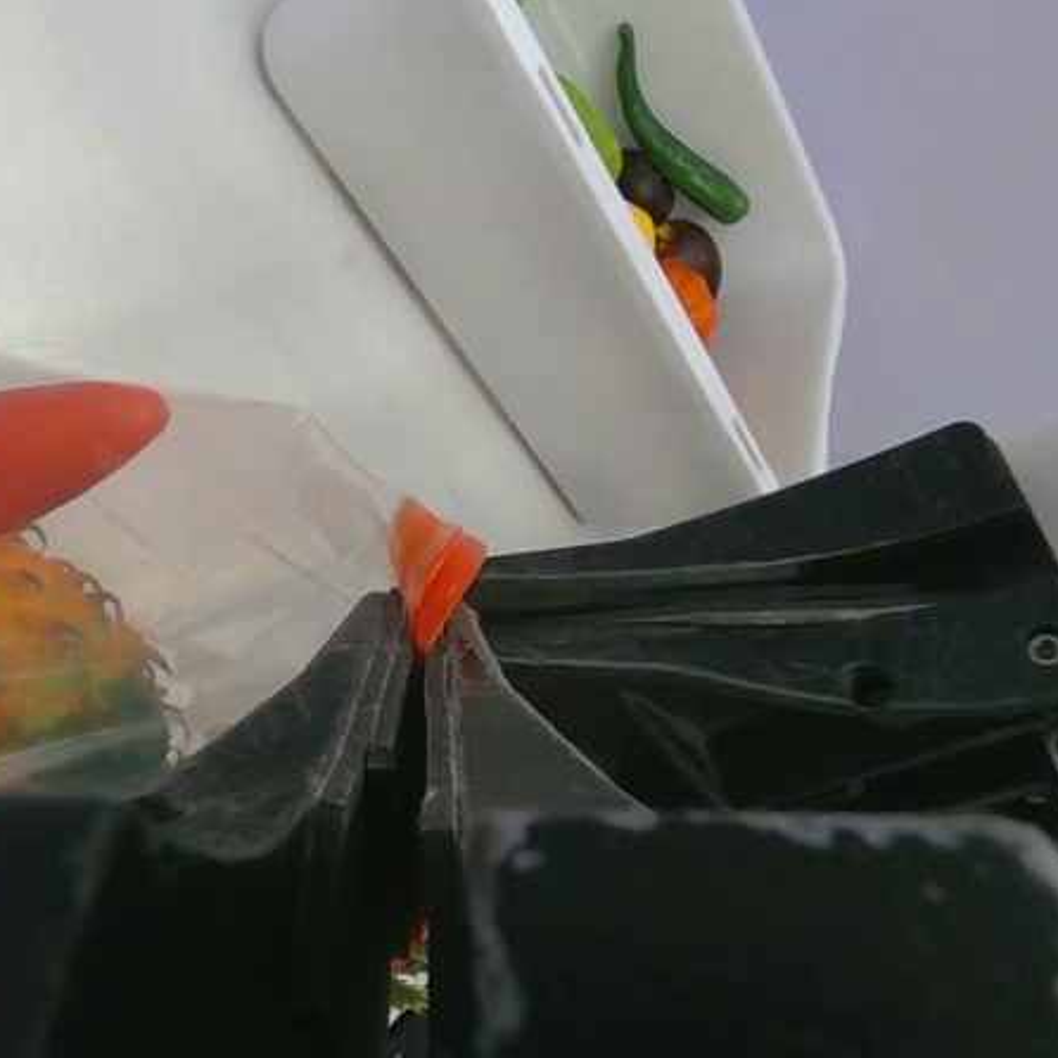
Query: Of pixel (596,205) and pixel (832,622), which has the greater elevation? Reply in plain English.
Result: Pixel (832,622) is higher.
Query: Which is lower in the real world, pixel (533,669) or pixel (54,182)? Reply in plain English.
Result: It's pixel (54,182).
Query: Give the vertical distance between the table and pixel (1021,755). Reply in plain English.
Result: It's 30.3 cm up.
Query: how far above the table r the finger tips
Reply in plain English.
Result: The tips are 24.5 cm up.
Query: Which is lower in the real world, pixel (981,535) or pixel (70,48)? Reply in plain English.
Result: Pixel (70,48) is lower.
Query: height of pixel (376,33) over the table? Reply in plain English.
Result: It's 8.1 cm up.
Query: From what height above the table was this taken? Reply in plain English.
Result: The camera is at 33.9 cm.
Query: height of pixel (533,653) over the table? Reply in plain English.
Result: It's 23.9 cm up.
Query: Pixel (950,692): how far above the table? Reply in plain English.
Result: Its height is 29.6 cm.
